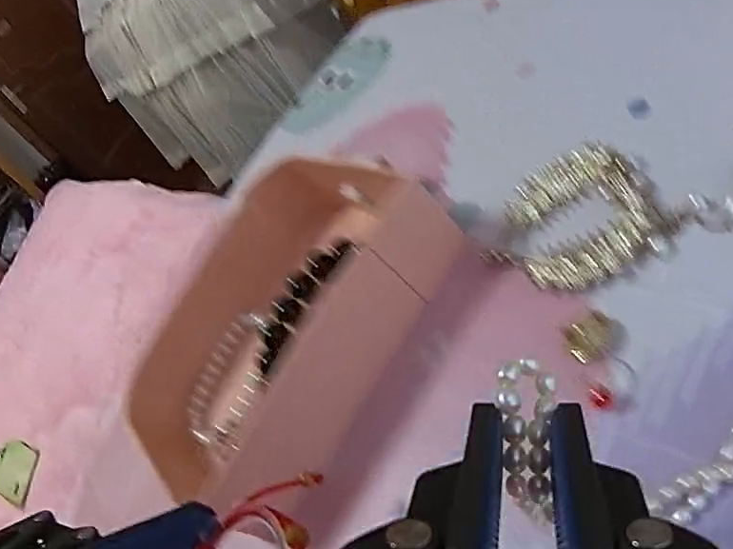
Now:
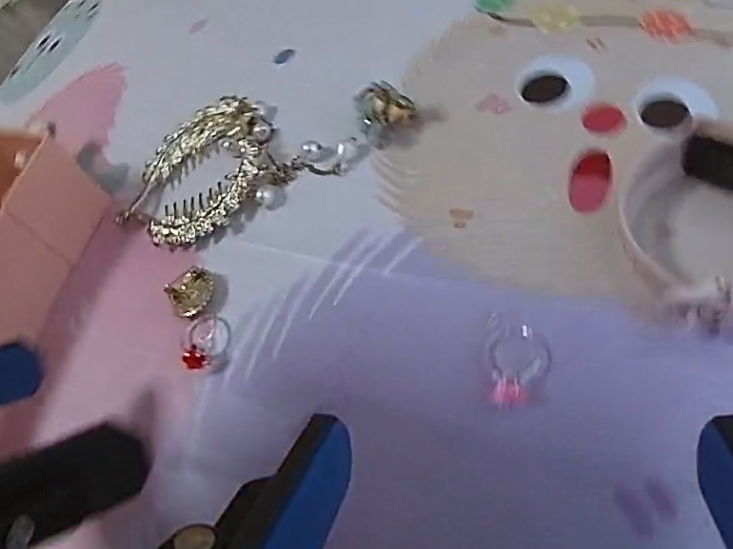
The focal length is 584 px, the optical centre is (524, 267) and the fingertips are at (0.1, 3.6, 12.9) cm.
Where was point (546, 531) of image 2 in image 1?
out of view
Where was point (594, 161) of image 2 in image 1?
out of view
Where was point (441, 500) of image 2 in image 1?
out of view
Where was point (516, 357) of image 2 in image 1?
out of view
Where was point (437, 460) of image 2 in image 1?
out of view
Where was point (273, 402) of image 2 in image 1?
[689, 444]
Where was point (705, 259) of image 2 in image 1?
out of view
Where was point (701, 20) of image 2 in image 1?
out of view
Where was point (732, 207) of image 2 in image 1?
out of view
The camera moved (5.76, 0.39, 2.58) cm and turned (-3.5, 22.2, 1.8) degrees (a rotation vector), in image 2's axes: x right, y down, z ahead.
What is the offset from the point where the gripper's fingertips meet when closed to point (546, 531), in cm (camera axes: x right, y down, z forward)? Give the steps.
Match in image 1: out of view, so can't triangulate
Depth ~ 13.5 cm
Right of the camera ~ 0.6 cm
Down from the camera ~ 6.6 cm
Offset = (right, down, depth) - fingertips = (0.6, 6.6, 13.5) - (0.1, 3.6, 12.9) = (0.5, 3.0, 0.6) cm
If I closed now, would that point be between the fingertips? no
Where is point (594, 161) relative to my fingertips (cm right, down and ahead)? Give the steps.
Match in image 1: out of view, so can't triangulate
Depth ~ 18.8 cm
Right of the camera = (x - centre x) * depth / focal length = (594 - 524) * 18.8 / 584 = 2.3 cm
Down from the camera = (y - centre y) * depth / focal length = (161 - 267) * 18.8 / 584 = -3.4 cm
Offset = (right, down, depth) - fingertips = (2.3, -3.4, 18.8) - (0.1, 3.6, 12.9) = (2.2, -7.0, 5.9) cm
If I closed now, would that point be between the fingertips? no
